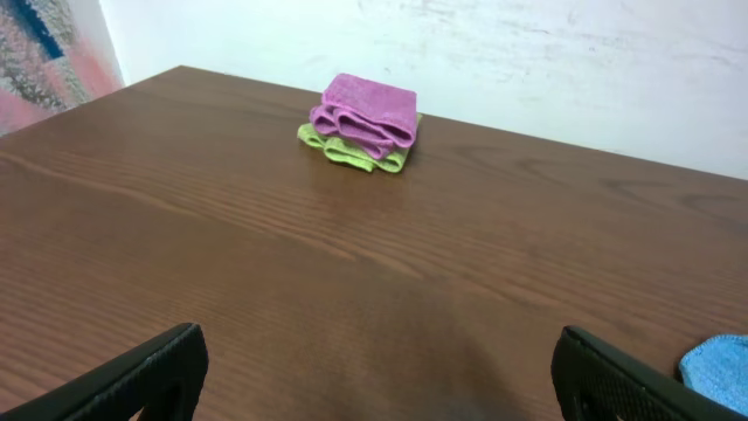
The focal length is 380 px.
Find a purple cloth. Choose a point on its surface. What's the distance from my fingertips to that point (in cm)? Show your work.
Where the fingertips would meet: at (372, 345), depth ~ 9.5 cm
Purple cloth: at (367, 115), depth ~ 41.8 cm
Ahead = object depth - fingertip depth = 41.8 - 9.5 = 32.3 cm
Right of the fingertips ~ -0.9 cm
Down from the fingertips ~ -13.9 cm
Total distance = sqrt(ahead**2 + right**2 + down**2) = sqrt(32.3**2 + (-0.9)**2 + (-13.9)**2) = 35.2 cm
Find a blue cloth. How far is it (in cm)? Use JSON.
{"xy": [715, 364], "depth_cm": 28.4}
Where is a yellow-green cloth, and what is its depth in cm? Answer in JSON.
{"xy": [341, 151], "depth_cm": 44.1}
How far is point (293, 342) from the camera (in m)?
0.269
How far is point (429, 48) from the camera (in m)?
0.596
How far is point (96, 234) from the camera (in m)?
0.333
